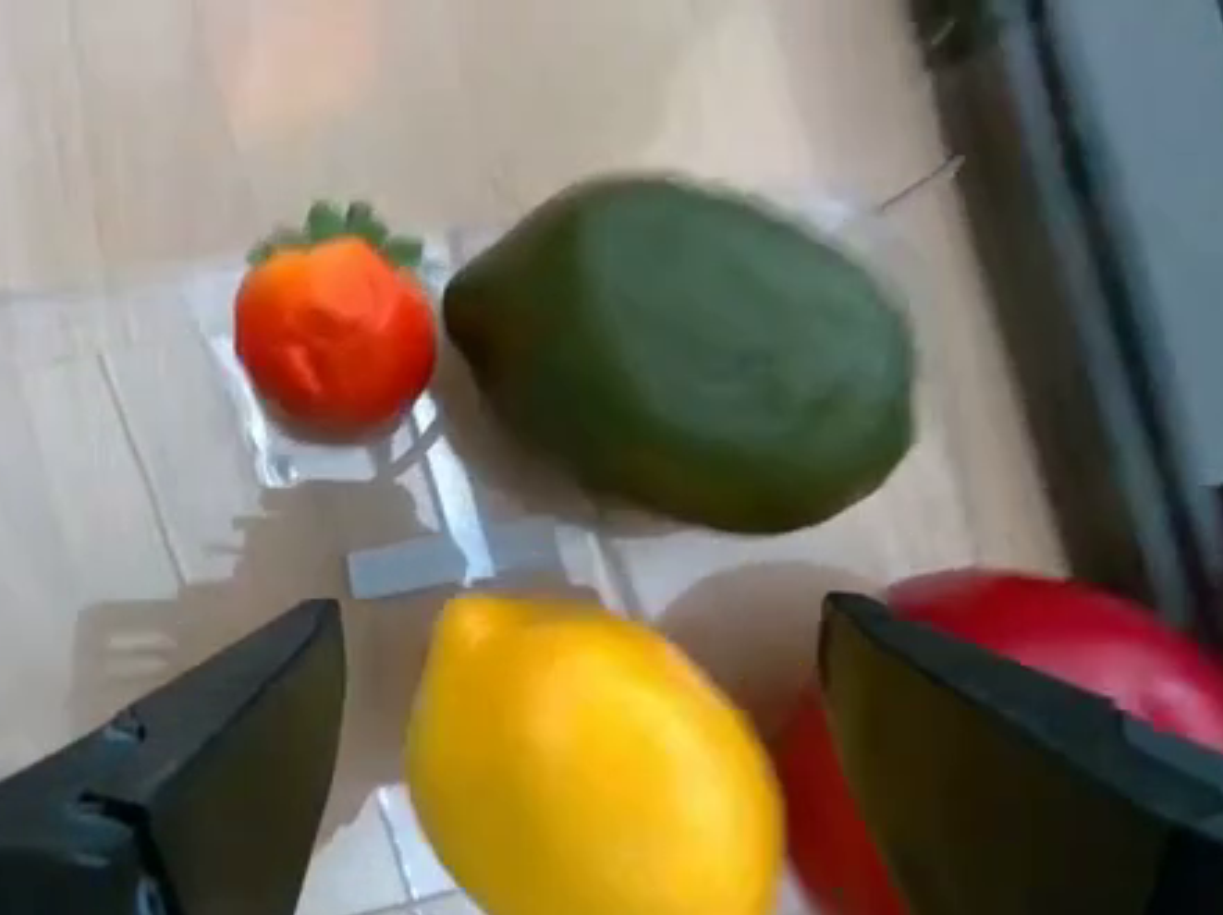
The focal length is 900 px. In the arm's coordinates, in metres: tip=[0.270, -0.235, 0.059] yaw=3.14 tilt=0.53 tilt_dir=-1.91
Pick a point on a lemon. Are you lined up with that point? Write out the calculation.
Lemon: at (594, 788)
Spot straight below the gripper: (549, 653)
Gap right in the picture ~ 0.005 m
Gap up in the picture ~ -0.017 m
Picture right, in the arm's axes = (cos(yaw), sin(yaw)) = (cos(3.14), sin(3.14)) = (-1.000, 0.002)
Picture up, in the arm's axes = (-sin(yaw), cos(yaw)) = (-0.002, -1.000)
Move = gap right * picture right + gap up * picture up = 0.005 * (-1.000, 0.002) + (-0.017) * (-0.002, -1.000) = (-0.005, 0.017) m
Goal = tip + move = (0.270, -0.235) + (-0.005, 0.017) = (0.265, -0.218) m
Length of the move = sqrt((-0.005)**2 + 0.017**2) = 0.018 m
Lined up (within 0.02 m)? 0.018 < 0.02, so yes
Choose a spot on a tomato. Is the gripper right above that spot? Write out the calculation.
Tomato: at (1121, 661)
Spot straight below the gripper: (549, 653)
Gap right in the picture ~ 0.072 m
Gap up in the picture ~ -0.002 m
Picture right, in the arm's axes = (cos(yaw), sin(yaw)) = (cos(3.14), sin(3.14)) = (-1.000, 0.002)
Picture up, in the arm's axes = (-sin(yaw), cos(yaw)) = (-0.002, -1.000)
Move = gap right * picture right + gap up * picture up = 0.072 * (-1.000, 0.002) + (-0.002) * (-0.002, -1.000) = (-0.072, 0.002) m
Goal = tip + move = (0.270, -0.235) + (-0.072, 0.002) = (0.198, -0.233) m
Length of the move = sqrt((-0.072)**2 + 0.002**2) = 0.072 m
Lined up (within 0.02 m)? 0.072 >= 0.02, so no
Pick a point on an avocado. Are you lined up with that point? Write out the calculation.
Avocado: at (689, 345)
Spot straight below the gripper: (549, 653)
Gap right in the picture ~ 0.022 m
Gap up in the picture ~ 0.043 m
Picture right, in the arm's axes = (cos(yaw), sin(yaw)) = (cos(3.14), sin(3.14)) = (-1.000, 0.002)
Picture up, in the arm's axes = (-sin(yaw), cos(yaw)) = (-0.002, -1.000)
Move = gap right * picture right + gap up * picture up = 0.022 * (-1.000, 0.002) + 0.043 * (-0.002, -1.000) = (-0.022, -0.043) m
Goal = tip + move = (0.270, -0.235) + (-0.022, -0.043) = (0.248, -0.278) m
Length of the move = sqrt((-0.022)**2 + (-0.043)**2) = 0.048 m
Lined up (within 0.02 m)? 0.048 >= 0.02, so no
